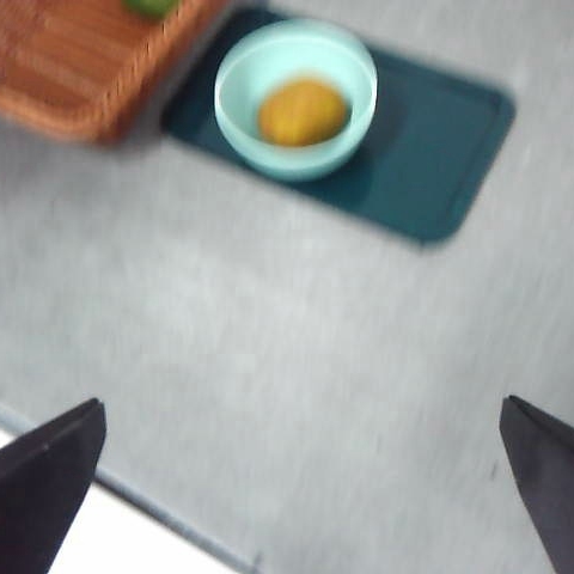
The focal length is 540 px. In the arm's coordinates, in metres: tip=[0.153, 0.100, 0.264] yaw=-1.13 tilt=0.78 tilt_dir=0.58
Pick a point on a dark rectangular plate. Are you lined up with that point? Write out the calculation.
Dark rectangular plate: at (449, 144)
Going straight down, the gripper lands at: (352, 481)
Error right in the image ~ 0.084 m
Error up in the image ~ 0.256 m
Image right, in the arm's axes = (cos(yaw), sin(yaw)) = (cos(-1.13), sin(-1.13)) = (0.427, -0.904)
Image up, in the arm's axes = (-sin(yaw), cos(yaw)) = (0.904, 0.427)
Move = error right * image right + error up * image up = 0.084 * (0.427, -0.904) + 0.256 * (0.904, 0.427) = (0.267, 0.033) m
New position = tip + move = (0.153, 0.100) + (0.267, 0.033) = (0.420, 0.133) m
Distance to move = sqrt(0.267**2 + 0.033**2) = 0.269 m
Lined up (within 0.02 m)? 0.269 >= 0.02, so no
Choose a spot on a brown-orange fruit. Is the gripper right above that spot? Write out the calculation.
Brown-orange fruit: at (301, 110)
Going straight down, the gripper lands at: (352, 481)
Error right in the image ~ -0.028 m
Error up in the image ~ 0.253 m
Image right, in the arm's axes = (cos(yaw), sin(yaw)) = (cos(-1.13), sin(-1.13)) = (0.427, -0.904)
Image up, in the arm's axes = (-sin(yaw), cos(yaw)) = (0.904, 0.427)
Move = error right * image right + error up * image up = -0.028 * (0.427, -0.904) + 0.253 * (0.904, 0.427) = (0.217, 0.133) m
New position = tip + move = (0.153, 0.100) + (0.217, 0.133) = (0.370, 0.233) m
Distance to move = sqrt(0.217**2 + 0.133**2) = 0.255 m
Lined up (within 0.02 m)? 0.255 >= 0.02, so no
